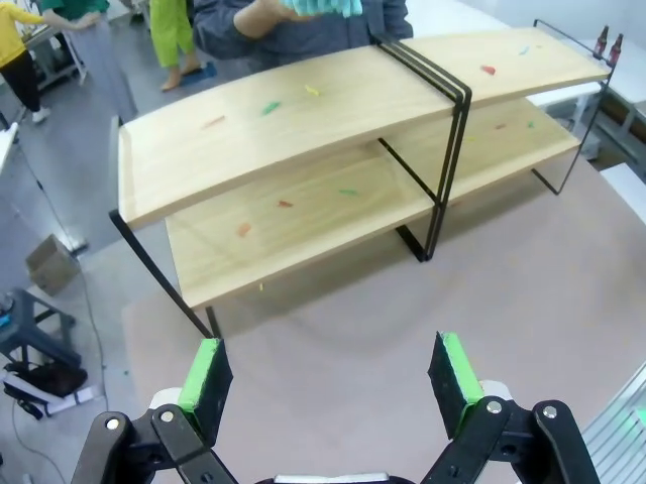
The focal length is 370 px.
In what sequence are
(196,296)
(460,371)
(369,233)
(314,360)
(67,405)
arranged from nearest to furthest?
(460,371) → (196,296) → (369,233) → (314,360) → (67,405)

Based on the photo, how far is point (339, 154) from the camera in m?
0.636

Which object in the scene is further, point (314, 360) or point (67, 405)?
point (67, 405)

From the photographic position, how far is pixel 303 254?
0.514 meters

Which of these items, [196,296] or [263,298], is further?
[263,298]

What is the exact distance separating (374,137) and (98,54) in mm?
2167

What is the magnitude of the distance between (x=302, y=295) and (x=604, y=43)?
231.9 centimetres

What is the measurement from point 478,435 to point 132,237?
0.353 metres

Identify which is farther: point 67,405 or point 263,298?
point 67,405

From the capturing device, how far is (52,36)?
3.346 m

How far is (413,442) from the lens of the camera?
499mm

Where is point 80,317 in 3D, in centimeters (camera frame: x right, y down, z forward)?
(-126.5, 36.1, 159.8)

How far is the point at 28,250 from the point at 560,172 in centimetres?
280.0

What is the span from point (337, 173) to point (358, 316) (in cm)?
24.7

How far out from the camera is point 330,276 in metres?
0.678

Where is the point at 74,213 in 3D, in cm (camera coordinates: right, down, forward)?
(-165.5, -23.1, 204.4)

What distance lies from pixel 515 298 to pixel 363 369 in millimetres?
315

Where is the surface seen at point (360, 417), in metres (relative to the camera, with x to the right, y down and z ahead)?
(0.059, 0.266, 0.529)

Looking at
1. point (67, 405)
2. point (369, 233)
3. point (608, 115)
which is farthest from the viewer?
point (608, 115)

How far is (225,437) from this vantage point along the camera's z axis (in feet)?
1.708

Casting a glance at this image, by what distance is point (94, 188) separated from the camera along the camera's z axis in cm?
215.9

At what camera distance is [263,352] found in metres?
0.602

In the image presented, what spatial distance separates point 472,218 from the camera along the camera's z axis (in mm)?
731
